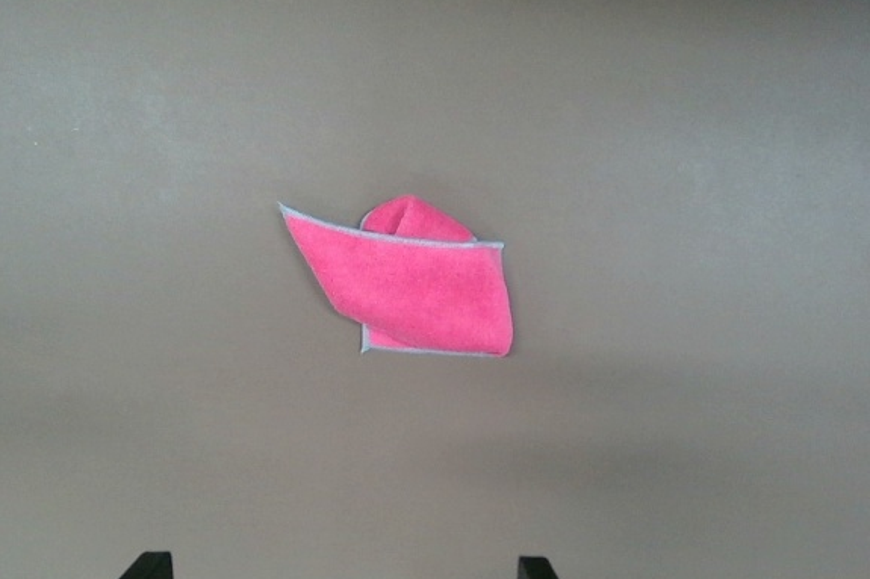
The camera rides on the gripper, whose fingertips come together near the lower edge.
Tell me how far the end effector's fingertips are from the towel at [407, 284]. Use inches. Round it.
15 in.

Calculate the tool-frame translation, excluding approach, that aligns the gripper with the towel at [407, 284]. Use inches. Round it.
1 in to the right, then 3 in up.

